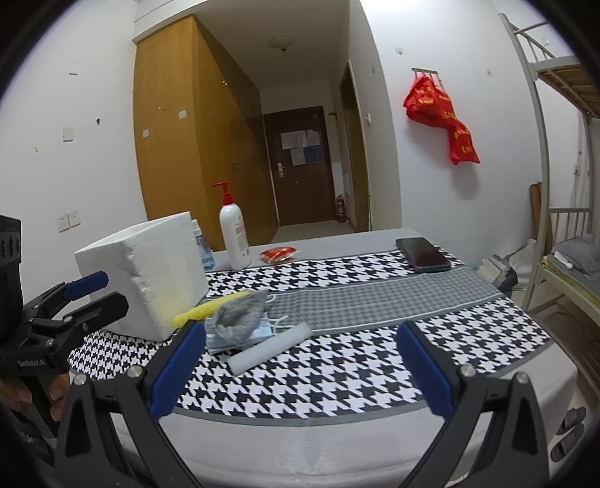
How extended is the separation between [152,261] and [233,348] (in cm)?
16.6

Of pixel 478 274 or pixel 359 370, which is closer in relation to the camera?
pixel 359 370

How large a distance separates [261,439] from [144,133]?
196.1 centimetres

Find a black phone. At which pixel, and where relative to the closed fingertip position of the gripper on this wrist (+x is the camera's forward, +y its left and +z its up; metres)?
[423, 254], offset (0.280, -0.241, 0.038)

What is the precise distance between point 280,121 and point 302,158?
776mm

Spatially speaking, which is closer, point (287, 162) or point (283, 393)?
point (283, 393)

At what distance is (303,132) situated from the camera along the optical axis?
351.8cm

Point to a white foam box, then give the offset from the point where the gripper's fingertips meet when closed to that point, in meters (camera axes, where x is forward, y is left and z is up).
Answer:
(150, 277), offset (0.140, 0.209, 0.005)

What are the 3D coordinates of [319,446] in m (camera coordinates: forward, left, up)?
(0.136, -0.015, -0.152)

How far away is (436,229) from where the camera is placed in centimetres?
133.5

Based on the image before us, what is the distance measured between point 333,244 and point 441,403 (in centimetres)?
52.8

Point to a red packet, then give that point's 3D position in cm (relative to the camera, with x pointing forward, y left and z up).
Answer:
[278,253], at (50.4, 4.8, 0.4)

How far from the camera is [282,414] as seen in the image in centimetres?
17.1

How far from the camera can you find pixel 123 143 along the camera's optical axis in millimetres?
1178

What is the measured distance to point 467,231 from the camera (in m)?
1.316

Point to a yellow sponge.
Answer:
(208,309)

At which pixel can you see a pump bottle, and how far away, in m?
(233, 234), 0.479 m

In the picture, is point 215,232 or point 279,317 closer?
point 279,317

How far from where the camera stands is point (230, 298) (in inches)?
12.39

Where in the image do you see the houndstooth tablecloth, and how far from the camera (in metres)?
[338, 375], 0.208 metres

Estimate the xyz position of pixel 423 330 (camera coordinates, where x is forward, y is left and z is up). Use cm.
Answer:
(24.1, -15.1, -9.1)

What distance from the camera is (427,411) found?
142mm

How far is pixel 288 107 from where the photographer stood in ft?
11.038
